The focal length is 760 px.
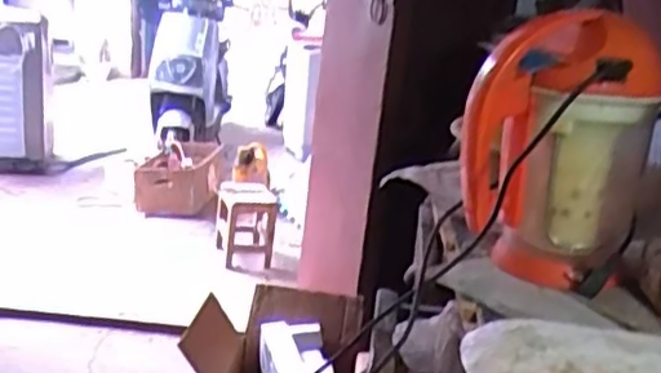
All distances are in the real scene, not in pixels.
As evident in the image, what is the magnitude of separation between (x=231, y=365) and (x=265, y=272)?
1224mm

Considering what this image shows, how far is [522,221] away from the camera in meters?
0.870

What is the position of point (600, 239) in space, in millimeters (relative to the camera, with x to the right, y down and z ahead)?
(317, 62, 883)

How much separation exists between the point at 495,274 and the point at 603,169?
0.168 metres

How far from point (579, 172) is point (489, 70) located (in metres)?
0.149

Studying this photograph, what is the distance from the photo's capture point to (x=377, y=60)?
170.7 centimetres

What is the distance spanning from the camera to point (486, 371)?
0.620 m

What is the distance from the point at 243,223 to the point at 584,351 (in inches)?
86.64

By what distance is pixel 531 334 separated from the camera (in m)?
0.673

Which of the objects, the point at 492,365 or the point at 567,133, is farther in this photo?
the point at 567,133

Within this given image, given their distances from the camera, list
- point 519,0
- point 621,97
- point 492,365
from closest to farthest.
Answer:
point 492,365, point 621,97, point 519,0

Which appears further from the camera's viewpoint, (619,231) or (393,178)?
(393,178)

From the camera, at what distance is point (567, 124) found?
31.21 inches

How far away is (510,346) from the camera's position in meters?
0.655

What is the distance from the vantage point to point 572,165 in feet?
2.699

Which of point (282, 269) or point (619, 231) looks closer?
point (619, 231)

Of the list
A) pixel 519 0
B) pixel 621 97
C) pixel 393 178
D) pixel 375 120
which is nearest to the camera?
pixel 621 97

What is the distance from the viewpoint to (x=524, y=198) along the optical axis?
0.851 m

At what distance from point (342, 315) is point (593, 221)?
0.765 m

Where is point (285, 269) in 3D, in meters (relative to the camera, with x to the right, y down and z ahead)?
(-0.159, 0.296, 2.732)

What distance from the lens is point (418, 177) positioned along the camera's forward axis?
1.233 metres

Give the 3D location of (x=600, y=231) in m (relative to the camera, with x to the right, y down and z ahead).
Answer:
(0.315, 0.053, 0.876)

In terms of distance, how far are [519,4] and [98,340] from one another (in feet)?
4.714
